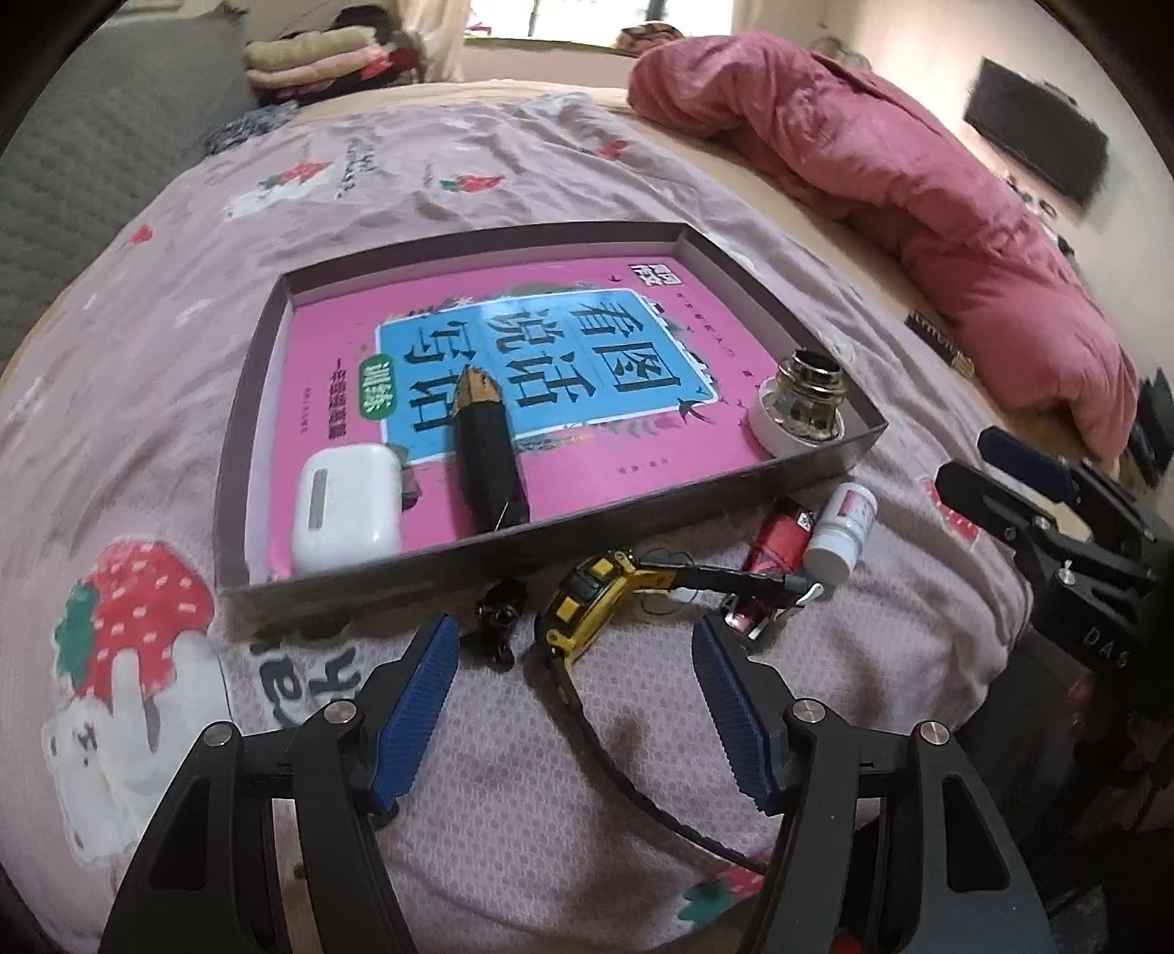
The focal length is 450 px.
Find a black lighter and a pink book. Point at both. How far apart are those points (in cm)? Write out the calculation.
Black lighter: at (489, 452), depth ~ 16.7 cm
Pink book: at (573, 353), depth ~ 23.5 cm
Difference across the image ~ 6.9 cm
Depth difference = 23.5 - 16.7 = 6.8 cm
Total distance = sqrt(difference across the image**2 + depth difference**2) = sqrt(6.9**2 + 6.8**2) = 9.7 cm
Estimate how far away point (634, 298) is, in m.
0.278
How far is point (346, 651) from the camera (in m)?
0.145
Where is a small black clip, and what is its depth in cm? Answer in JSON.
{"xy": [500, 621], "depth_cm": 15.5}
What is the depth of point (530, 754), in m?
0.137
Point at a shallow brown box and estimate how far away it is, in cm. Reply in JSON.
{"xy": [243, 412], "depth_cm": 16.4}
